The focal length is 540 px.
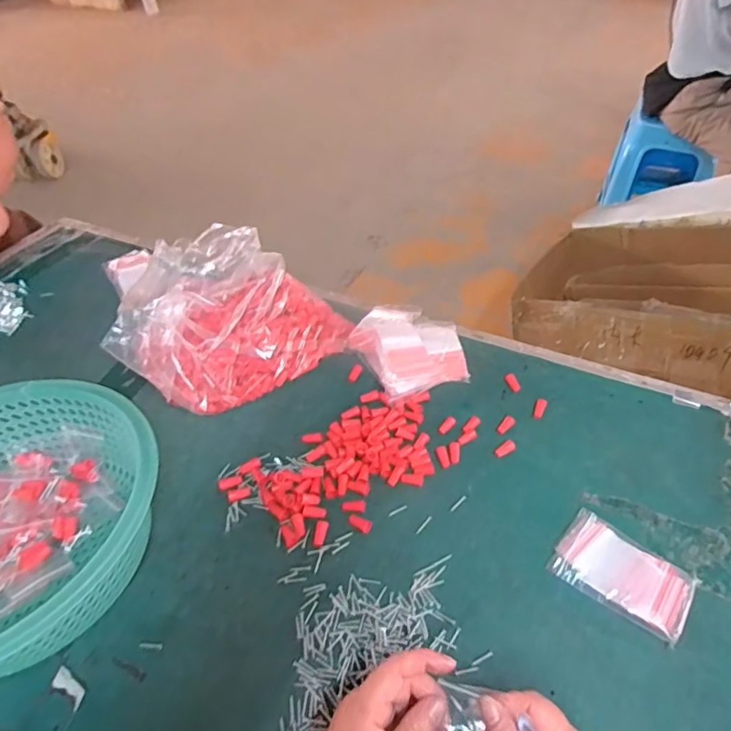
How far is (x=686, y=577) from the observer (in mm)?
460

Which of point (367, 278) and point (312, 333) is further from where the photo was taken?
point (367, 278)

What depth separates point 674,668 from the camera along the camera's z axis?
422 mm

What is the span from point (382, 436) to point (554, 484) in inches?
7.62

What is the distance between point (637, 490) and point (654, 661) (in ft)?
0.540

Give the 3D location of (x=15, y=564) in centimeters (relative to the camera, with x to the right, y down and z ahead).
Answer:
(-31.9, 18.3, 54.2)

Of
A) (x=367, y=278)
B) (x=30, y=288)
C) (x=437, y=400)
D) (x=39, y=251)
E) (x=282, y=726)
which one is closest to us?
(x=282, y=726)

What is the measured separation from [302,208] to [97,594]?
7.017ft

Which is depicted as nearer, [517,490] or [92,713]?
[92,713]

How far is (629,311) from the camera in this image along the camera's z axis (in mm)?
1062

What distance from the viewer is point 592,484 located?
0.546 meters

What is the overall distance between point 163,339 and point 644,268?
1.249 meters

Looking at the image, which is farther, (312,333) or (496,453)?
(312,333)

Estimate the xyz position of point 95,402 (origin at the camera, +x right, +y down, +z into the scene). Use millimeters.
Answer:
(-272, 37, 587)

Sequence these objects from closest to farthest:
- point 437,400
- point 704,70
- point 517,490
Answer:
point 517,490
point 437,400
point 704,70

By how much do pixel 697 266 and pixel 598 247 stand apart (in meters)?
0.254

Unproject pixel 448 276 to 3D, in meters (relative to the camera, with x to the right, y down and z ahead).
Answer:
(0.345, -0.359, 2.121)

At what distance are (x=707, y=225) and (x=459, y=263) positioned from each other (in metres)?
1.018

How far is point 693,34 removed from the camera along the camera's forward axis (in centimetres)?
143.7

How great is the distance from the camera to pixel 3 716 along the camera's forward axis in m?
0.468

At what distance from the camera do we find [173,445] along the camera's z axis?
651 millimetres

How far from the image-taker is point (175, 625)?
19.90 inches

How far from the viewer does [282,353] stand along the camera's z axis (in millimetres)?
685
